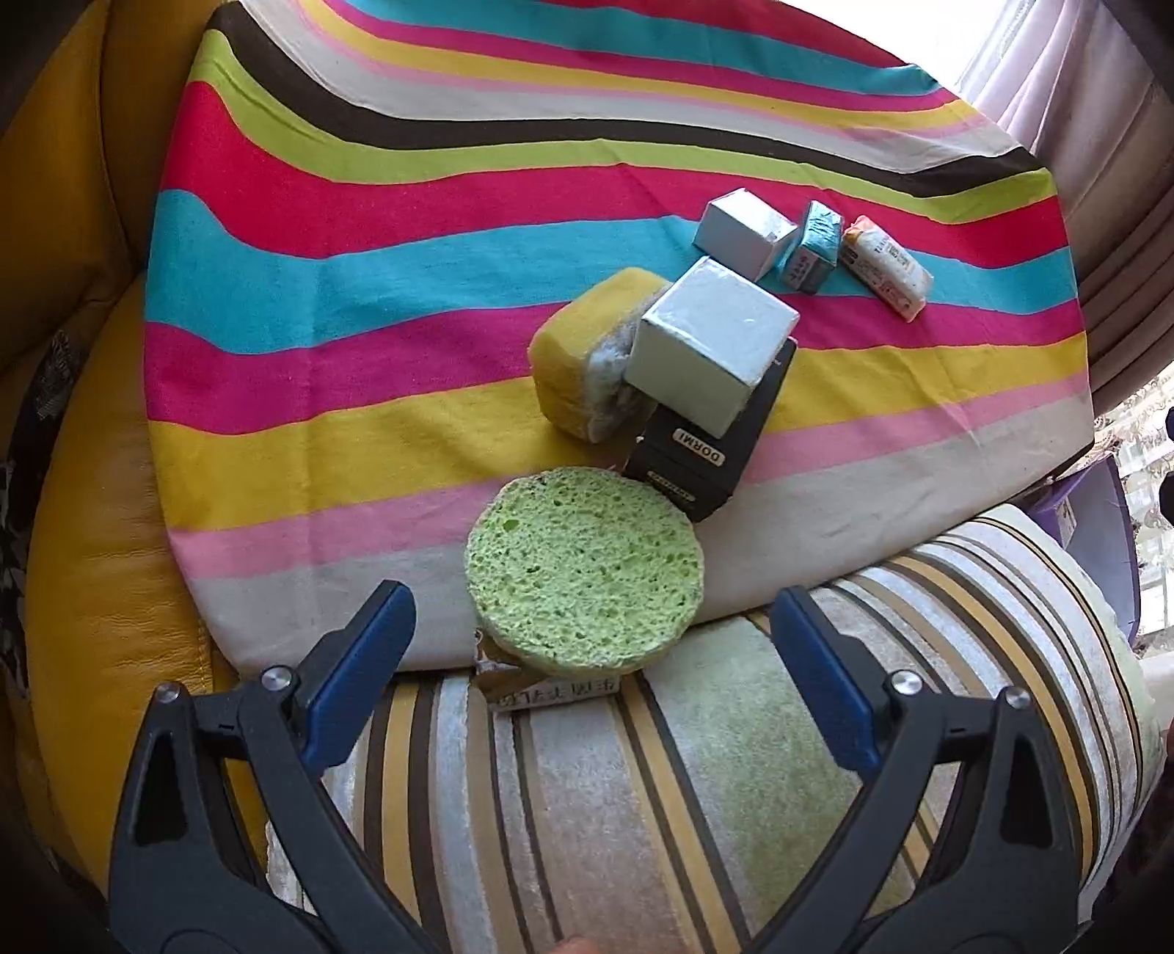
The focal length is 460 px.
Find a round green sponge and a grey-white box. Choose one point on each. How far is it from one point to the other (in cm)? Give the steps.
Round green sponge: at (585, 572), depth ≈ 14.3 cm
Grey-white box: at (708, 346), depth ≈ 12.7 cm
Gap across the image ≈ 7.8 cm
Depth gap = 14.3 - 12.7 = 1.6 cm
Total distance = √(gap across the image² + depth gap²) = √(7.8² + 1.6²) = 8.0 cm
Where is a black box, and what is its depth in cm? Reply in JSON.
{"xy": [704, 448], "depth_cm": 15.4}
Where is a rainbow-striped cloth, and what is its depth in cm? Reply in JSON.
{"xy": [367, 242], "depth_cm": 21.7}
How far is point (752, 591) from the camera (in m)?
0.178
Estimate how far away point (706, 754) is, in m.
0.120
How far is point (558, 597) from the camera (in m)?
0.137
